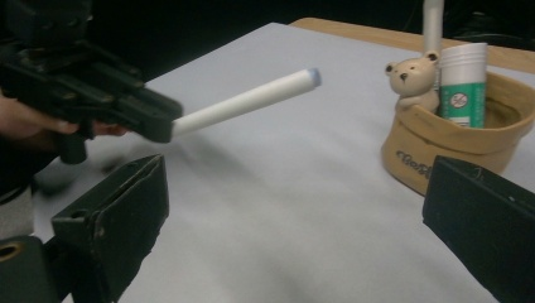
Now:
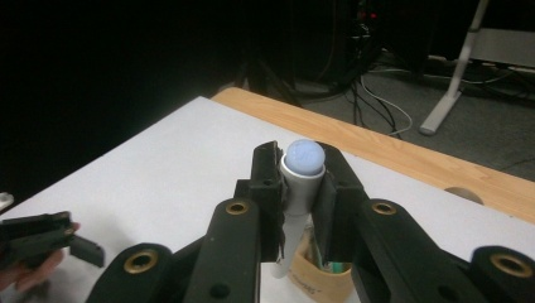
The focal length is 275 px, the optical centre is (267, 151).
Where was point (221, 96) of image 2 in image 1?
[298, 23]
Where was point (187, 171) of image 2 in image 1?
[260, 79]
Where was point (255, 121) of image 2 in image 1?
[337, 38]
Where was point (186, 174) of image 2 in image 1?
[258, 82]
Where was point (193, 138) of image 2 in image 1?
[266, 54]
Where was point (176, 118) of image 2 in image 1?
[247, 39]
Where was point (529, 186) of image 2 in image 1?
out of view
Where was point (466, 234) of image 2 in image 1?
out of view
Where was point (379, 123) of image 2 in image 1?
hidden
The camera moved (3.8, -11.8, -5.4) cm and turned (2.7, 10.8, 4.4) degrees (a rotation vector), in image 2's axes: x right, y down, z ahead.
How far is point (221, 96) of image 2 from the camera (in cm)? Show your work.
In image 1: (298, 23)
Lens distortion: small
Without the rotation = (298, 23) rotated by (-2.7, -10.8, -4.4) degrees = (237, 38)
Shift in y = 38 - 96 = -58 px
Pixels from centre = 38 - 151 = -113 px
Depth = (focal length × move down - pixels from centre × move ahead) / shift = (275 × (-11.8) - (-113) × (-5.4)) / (-58) = (-3245 - 610.2) / (-58) = -3855.2 / (-58) = 66.5 cm
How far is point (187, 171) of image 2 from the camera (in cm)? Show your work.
In image 1: (260, 79)
Lens distortion: small
Without the rotation = (260, 79) rotated by (-2.7, -10.8, -4.4) degrees = (203, 94)
Shift in y = 94 - 171 = -77 px
Pixels from centre = 94 - 151 = -57 px
Depth = (focal length × move down - pixels from centre × move ahead) / shift = (275 × (-11.8) - (-57) × (-5.4)) / (-77) = (-3245 - 307.8) / (-77) = -3552.8 / (-77) = 46.1 cm
